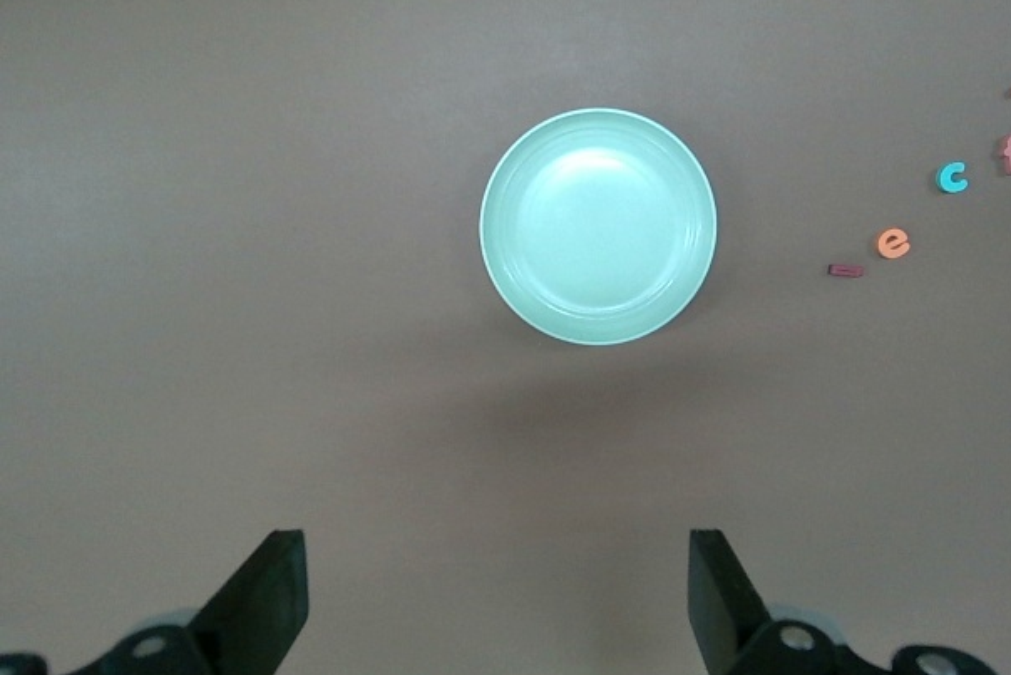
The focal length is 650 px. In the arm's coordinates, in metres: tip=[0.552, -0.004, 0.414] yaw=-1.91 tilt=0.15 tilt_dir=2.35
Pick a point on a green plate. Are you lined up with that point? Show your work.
Green plate: at (600, 215)
Spot straight below the gripper: (560, 264)
Gap right in the image ~ 0.034 m
Gap up in the image ~ 0.042 m
Image right, in the arm's axes = (cos(yaw), sin(yaw)) = (cos(-1.91), sin(-1.91)) = (-0.333, -0.943)
Image up, in the arm's axes = (-sin(yaw), cos(yaw)) = (0.943, -0.333)
Move = gap right * image right + gap up * image up = 0.034 * (-0.333, -0.943) + 0.042 * (0.943, -0.333) = (0.028, -0.046) m
New position = tip + move = (0.552, -0.004) + (0.028, -0.046) = (0.580, -0.050) m
Length of the move = sqrt(0.028**2 + (-0.046)**2) = 0.054 m
Lined up (within 0.02 m)? 0.054 >= 0.02, so no
